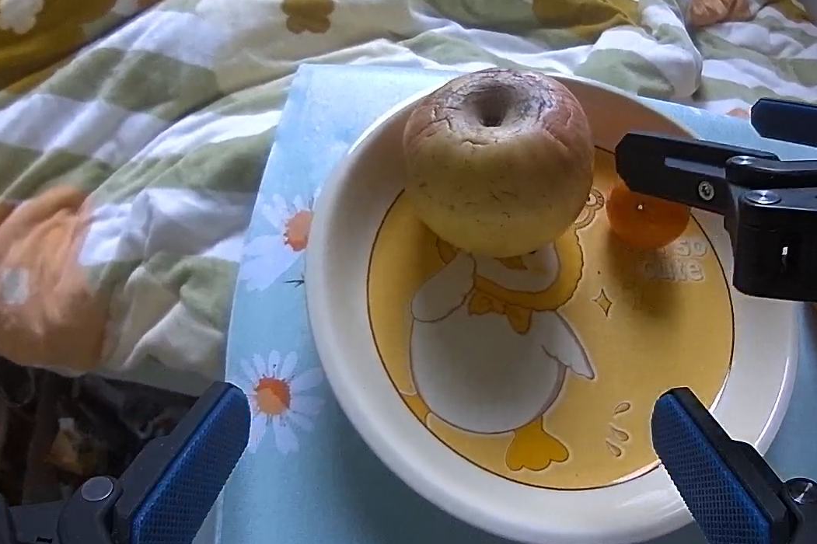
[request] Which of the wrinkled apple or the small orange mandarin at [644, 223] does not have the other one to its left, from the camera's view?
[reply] The wrinkled apple
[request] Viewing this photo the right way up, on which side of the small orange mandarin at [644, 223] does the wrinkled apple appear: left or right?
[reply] Left
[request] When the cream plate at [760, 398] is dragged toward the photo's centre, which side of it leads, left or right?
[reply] Left
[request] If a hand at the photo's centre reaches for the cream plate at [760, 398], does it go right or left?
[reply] Right
